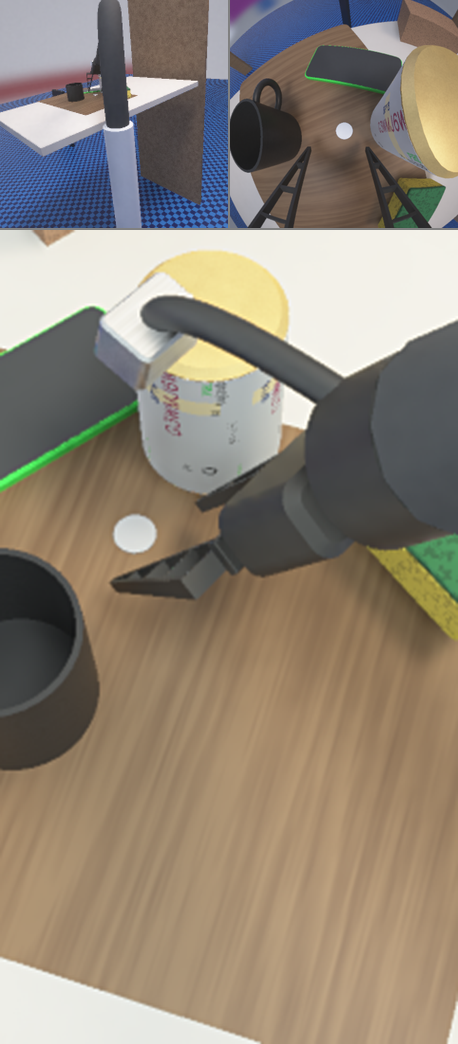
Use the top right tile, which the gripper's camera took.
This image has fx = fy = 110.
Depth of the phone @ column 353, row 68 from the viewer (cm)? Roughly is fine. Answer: 15 centimeters.
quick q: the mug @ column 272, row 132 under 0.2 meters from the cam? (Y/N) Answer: Y.
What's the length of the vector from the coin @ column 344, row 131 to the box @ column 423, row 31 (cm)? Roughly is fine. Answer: 22 centimeters.
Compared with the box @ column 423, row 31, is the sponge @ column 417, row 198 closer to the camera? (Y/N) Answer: Y.
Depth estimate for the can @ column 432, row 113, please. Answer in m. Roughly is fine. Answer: 0.03 meters.
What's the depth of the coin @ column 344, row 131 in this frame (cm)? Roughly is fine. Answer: 14 centimeters.
